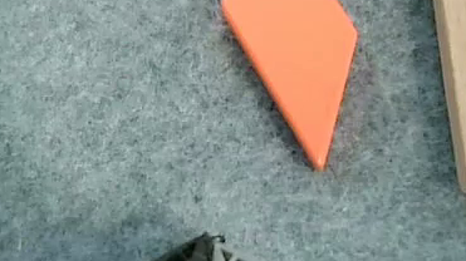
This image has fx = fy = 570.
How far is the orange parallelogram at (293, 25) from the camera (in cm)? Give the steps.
True size ≈ 2.5 cm
Edges: (246, 54), (337, 0)
Apparent size = √((337 − 246)² + (54 − 0)²) = 106 px
Distance from the camera = focal length × true size / apparent size = 570 × 2.5 / 106 = 13.4 cm
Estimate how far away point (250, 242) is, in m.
0.14
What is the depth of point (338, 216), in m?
0.14
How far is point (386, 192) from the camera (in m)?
0.14
